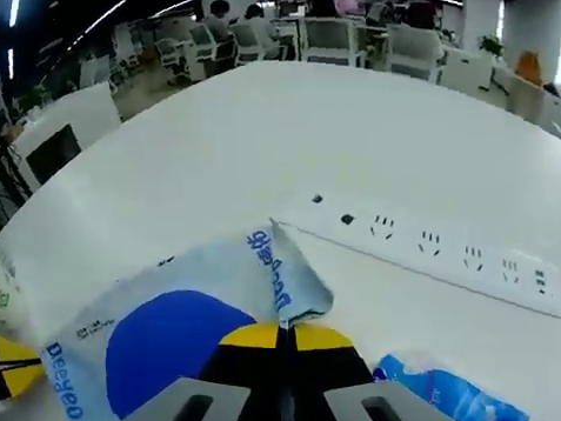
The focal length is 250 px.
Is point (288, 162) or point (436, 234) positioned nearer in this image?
point (436, 234)

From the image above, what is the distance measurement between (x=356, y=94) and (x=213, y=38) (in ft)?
9.229

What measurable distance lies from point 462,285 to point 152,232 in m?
0.271

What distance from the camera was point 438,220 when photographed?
19.6 cm

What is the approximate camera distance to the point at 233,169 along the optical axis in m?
0.273

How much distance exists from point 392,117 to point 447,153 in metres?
0.120

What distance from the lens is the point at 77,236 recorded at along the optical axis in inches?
8.40

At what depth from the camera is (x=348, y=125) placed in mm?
336

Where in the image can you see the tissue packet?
(448, 413)

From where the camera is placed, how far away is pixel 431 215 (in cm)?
20.1

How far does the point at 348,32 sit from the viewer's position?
168.5 cm

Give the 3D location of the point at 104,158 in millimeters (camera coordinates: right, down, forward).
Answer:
(-309, -92, 349)

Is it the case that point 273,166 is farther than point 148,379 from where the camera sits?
Yes

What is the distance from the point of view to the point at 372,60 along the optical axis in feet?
7.041

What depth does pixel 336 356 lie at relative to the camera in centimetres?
7.7

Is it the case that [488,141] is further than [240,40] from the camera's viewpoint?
No

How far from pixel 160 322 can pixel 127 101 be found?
417.4cm

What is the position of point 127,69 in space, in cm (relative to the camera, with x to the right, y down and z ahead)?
(-325.1, -298.8, 392.3)

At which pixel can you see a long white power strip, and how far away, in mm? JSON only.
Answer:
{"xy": [429, 249], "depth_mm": 175}
